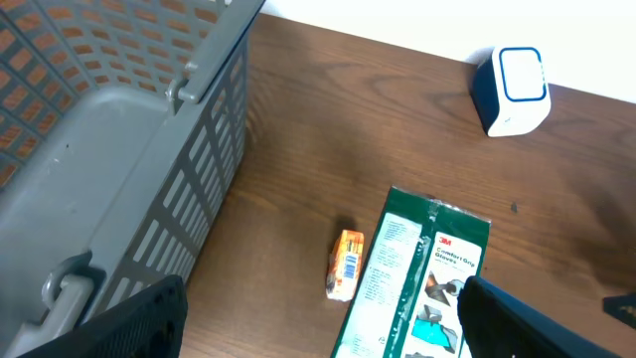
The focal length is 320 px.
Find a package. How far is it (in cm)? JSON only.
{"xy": [345, 260], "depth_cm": 36.4}
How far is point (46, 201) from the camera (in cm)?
39.6
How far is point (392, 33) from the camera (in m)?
0.565
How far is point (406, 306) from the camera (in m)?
0.386
